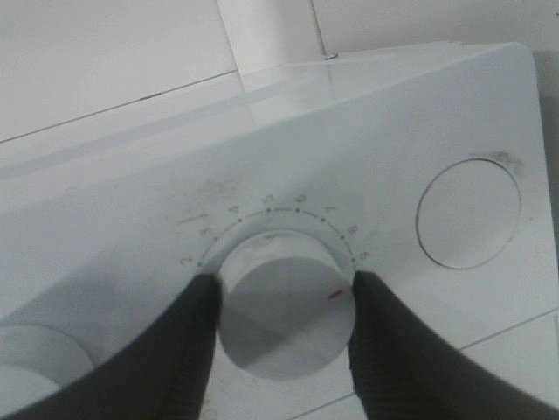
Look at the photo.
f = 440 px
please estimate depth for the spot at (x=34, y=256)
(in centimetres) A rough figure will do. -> The spot at (x=34, y=256) sits about 11 centimetres away.
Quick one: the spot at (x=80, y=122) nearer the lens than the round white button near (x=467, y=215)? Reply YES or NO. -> NO
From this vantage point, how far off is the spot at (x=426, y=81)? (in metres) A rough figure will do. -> Looks like 0.12 metres.
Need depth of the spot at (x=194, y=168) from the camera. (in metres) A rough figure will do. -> It's about 0.12 metres away.
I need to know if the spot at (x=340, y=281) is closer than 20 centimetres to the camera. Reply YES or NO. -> YES
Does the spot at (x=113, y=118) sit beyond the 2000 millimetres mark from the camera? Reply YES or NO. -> NO
